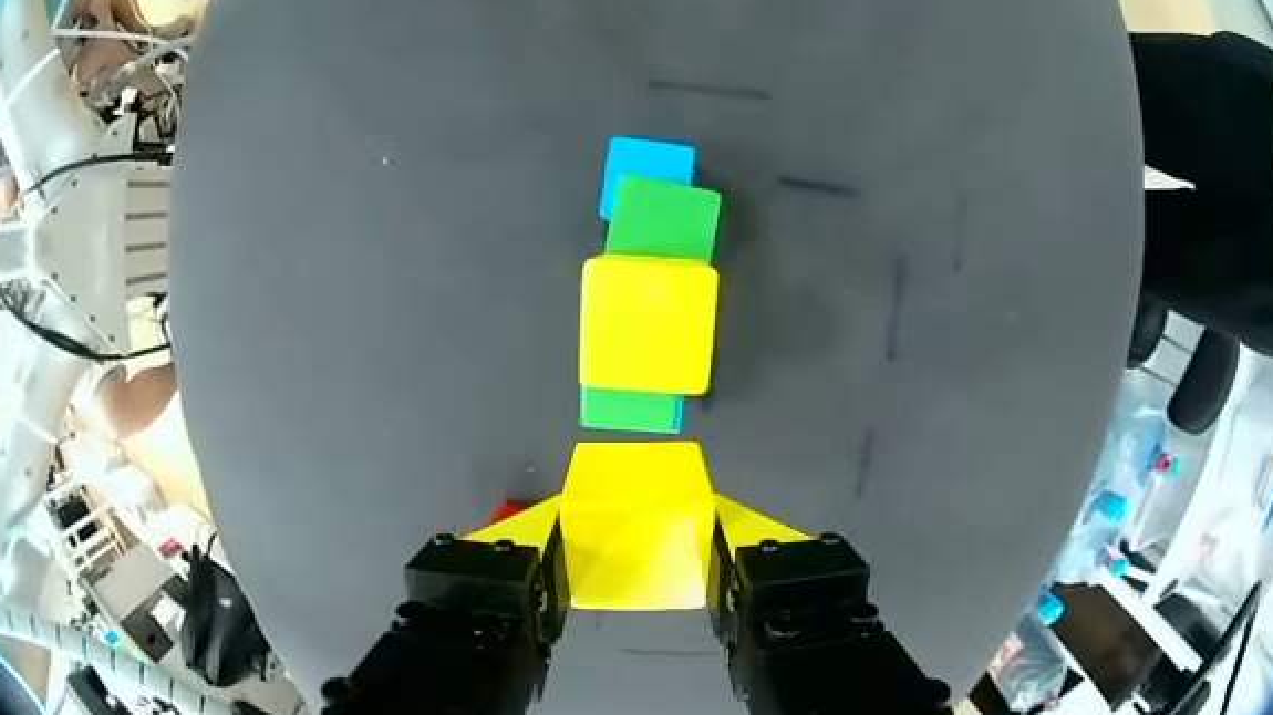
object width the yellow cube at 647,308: 3.0 cm
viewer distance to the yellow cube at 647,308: 10.5 cm
